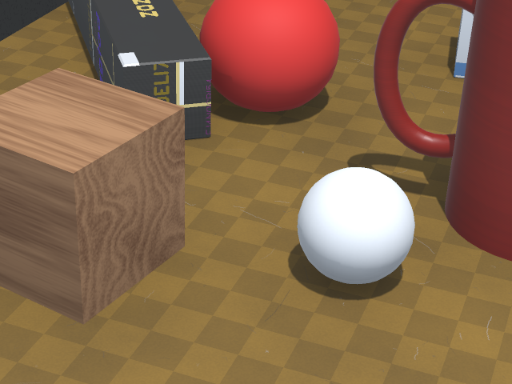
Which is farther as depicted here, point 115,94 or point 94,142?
point 115,94

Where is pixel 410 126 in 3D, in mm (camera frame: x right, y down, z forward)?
(64, -27, 408)

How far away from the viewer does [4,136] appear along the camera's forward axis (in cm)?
33.1

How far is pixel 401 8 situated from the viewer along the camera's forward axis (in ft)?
1.256

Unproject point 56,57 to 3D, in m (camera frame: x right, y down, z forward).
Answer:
(-0.110, -0.074, 0.543)

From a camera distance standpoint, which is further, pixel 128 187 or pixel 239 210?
pixel 239 210

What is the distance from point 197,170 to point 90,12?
135mm

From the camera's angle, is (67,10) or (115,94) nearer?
(115,94)

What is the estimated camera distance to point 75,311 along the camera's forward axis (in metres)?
0.341

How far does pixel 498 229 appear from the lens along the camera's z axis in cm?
38.2

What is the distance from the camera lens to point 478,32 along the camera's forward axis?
367mm

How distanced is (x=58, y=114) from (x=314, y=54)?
152 millimetres

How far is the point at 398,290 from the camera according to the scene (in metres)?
0.365

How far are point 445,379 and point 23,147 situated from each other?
15.8 centimetres

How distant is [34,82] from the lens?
1.214ft

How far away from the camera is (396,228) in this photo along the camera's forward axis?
1.134ft

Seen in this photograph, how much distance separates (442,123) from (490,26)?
0.134 metres
